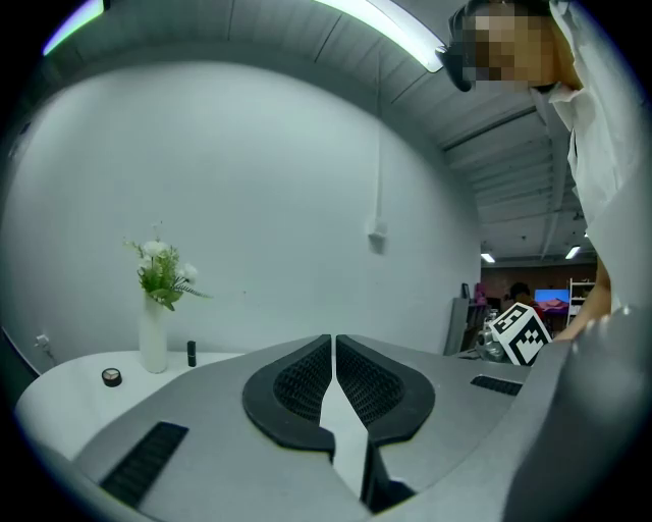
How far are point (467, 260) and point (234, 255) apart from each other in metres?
1.952

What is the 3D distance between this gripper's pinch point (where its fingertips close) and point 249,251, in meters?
0.485

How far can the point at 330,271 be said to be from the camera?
24.50 inches

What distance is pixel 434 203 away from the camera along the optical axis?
1026 millimetres

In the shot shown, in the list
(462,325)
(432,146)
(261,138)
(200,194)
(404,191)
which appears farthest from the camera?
(432,146)

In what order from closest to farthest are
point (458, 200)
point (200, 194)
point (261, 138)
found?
point (200, 194), point (261, 138), point (458, 200)

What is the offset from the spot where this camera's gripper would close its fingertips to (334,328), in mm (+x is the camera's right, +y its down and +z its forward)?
(15, 232, 507)

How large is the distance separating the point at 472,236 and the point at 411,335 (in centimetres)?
153.1

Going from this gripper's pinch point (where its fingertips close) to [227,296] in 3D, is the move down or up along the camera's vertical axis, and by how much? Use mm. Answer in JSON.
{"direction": "down", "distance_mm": 64}

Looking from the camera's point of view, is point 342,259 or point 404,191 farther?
point 404,191

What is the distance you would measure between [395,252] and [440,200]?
0.799 m

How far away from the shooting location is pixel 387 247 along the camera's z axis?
2.515ft

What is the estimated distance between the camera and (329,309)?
612 millimetres

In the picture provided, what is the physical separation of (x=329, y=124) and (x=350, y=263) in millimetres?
732

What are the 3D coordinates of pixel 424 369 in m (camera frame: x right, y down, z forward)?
(0.045, 0.052, 0.057)

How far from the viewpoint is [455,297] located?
45.10 inches

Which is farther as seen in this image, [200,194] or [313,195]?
[313,195]

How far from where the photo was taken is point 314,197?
605mm

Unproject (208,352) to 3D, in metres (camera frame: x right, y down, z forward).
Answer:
(-0.414, 0.313, 0.402)

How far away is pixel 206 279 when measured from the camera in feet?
1.401

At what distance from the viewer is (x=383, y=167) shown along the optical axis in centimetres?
79.4

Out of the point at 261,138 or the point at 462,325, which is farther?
the point at 462,325

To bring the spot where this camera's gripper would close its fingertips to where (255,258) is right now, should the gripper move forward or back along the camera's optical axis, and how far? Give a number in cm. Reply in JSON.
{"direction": "forward", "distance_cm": 39.2}

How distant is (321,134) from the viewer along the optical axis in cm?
63.0

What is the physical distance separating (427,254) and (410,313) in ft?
1.349

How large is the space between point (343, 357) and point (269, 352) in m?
0.048

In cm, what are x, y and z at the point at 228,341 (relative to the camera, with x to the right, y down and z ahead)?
(-34.7, 27.6, 44.2)
